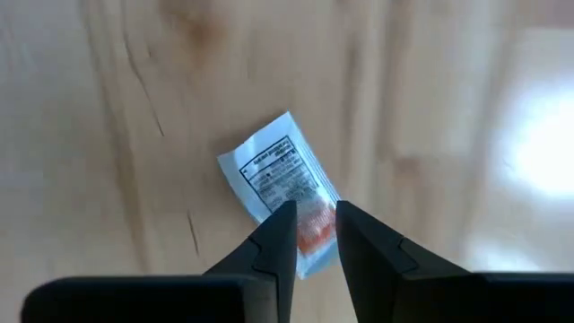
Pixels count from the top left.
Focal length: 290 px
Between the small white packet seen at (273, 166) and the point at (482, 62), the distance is 9.3 cm.
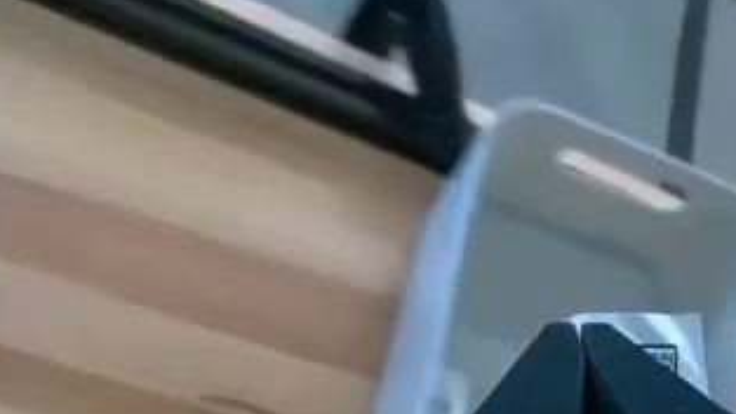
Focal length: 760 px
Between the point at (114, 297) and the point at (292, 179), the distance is 8.2 cm.
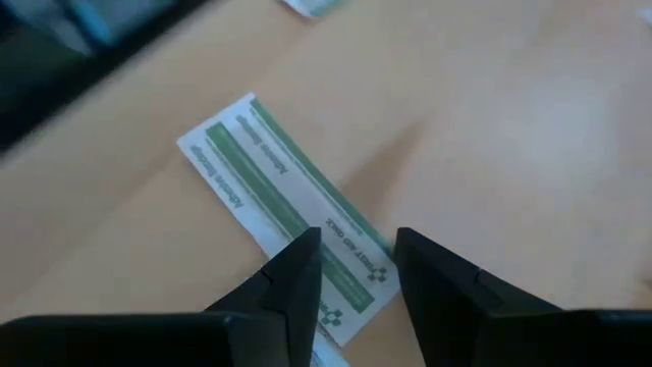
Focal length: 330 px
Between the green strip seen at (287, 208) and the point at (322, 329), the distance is 3.6 cm.
